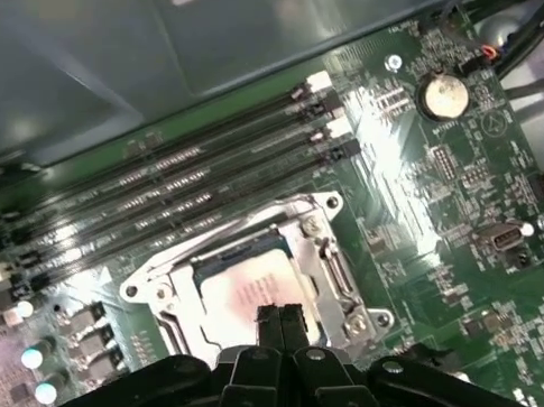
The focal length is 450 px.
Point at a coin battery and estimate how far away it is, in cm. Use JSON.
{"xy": [442, 94], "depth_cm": 19.8}
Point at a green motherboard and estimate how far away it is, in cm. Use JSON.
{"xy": [457, 212], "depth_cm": 20.0}
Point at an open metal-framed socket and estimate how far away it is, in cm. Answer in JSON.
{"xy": [333, 267], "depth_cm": 18.8}
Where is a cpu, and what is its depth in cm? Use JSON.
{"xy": [233, 293], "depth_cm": 18.4}
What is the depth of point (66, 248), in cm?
18.8
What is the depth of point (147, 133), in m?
0.194
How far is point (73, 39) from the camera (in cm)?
9.4
